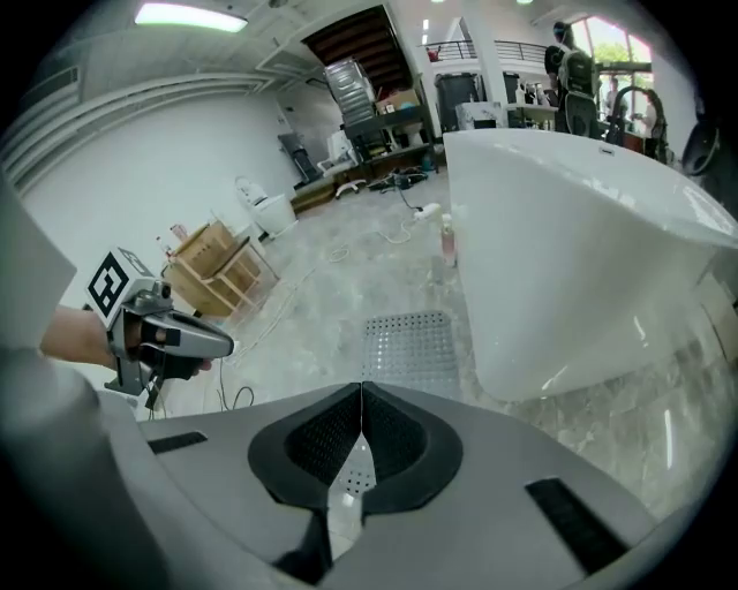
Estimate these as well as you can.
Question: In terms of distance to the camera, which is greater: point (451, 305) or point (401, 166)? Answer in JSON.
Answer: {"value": "point (401, 166)"}

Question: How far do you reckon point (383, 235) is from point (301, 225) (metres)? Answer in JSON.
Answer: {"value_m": 1.5}

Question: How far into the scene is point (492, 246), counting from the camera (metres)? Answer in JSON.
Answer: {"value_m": 0.3}

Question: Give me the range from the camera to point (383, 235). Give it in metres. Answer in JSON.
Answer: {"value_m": 1.3}

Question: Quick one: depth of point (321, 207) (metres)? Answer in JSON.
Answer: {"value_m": 2.4}

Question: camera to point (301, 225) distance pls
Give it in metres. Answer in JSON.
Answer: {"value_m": 2.2}

